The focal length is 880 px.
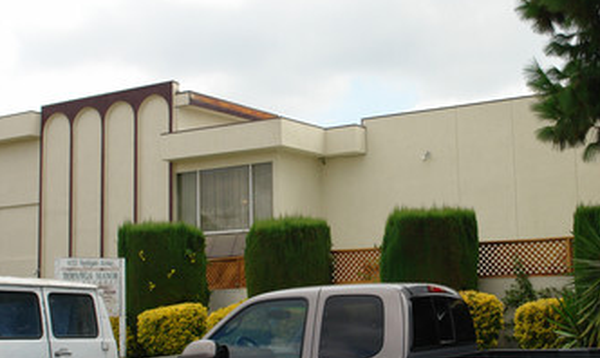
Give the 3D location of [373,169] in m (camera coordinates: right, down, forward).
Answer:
(1.80, -0.24, 21.49)

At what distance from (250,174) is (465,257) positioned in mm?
8267

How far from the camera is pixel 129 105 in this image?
2473 cm

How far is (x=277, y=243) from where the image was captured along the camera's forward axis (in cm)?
1678

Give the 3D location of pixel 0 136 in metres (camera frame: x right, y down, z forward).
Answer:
(-8.88, -1.25, 27.08)

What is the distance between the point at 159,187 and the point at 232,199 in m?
2.39

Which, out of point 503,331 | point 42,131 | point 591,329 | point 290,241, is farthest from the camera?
point 42,131

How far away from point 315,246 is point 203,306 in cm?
274

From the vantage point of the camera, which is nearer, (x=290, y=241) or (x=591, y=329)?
(x=591, y=329)

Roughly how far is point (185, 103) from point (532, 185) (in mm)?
9487

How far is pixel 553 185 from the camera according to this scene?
1867cm

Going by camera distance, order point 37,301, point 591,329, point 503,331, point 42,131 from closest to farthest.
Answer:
point 37,301, point 591,329, point 503,331, point 42,131

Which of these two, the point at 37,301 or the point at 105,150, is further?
the point at 105,150

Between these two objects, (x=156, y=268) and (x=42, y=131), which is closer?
(x=156, y=268)

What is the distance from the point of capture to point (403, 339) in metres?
6.36

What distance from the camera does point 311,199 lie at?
72.1 feet

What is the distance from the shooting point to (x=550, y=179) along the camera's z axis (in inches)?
738

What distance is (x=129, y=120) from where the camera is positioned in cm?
2469

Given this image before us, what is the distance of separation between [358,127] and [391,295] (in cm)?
1518

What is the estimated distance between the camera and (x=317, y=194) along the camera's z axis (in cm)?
2222

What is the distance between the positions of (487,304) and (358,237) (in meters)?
7.83

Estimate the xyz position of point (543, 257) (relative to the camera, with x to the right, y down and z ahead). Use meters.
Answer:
(4.15, 1.34, 14.74)

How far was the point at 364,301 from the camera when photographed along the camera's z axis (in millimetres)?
6692
